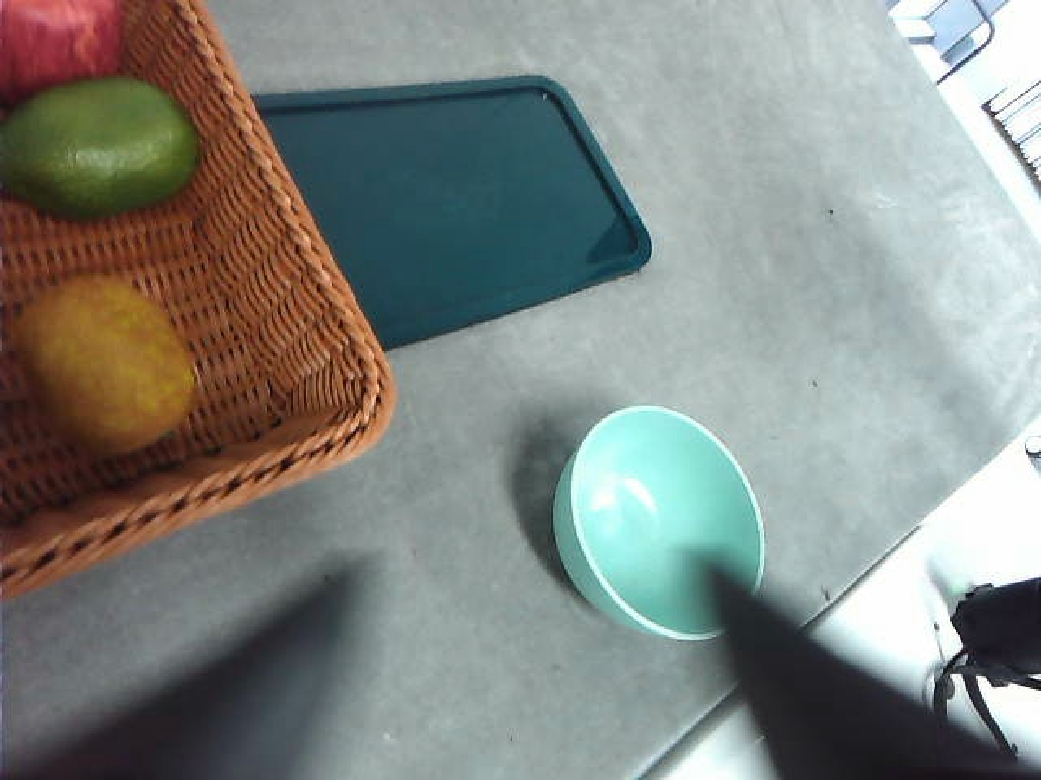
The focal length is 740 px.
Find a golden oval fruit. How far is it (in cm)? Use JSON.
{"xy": [103, 359], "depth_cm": 27.7}
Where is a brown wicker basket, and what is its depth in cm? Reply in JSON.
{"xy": [308, 307], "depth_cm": 32.9}
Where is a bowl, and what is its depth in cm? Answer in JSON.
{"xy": [659, 520], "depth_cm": 42.8}
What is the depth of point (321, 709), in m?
0.094
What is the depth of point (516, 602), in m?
0.378
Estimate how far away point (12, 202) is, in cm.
32.9
